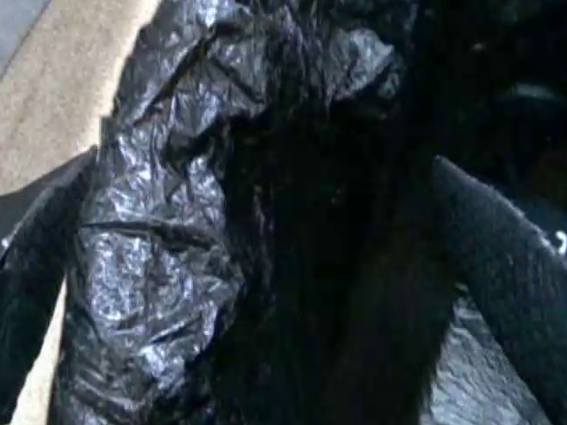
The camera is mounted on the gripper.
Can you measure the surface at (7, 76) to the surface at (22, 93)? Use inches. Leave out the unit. 1.1
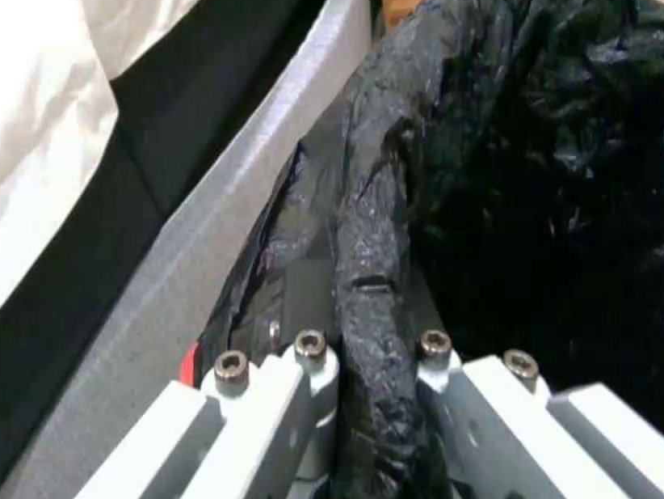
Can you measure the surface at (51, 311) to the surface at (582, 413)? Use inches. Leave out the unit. 14.1
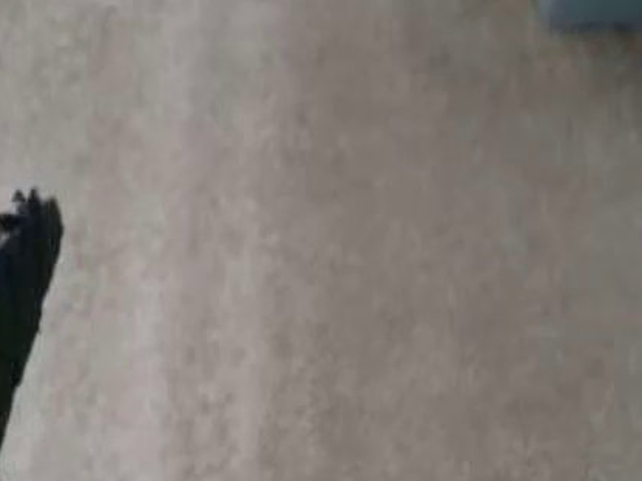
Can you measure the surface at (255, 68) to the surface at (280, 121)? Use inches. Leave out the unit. 1.7
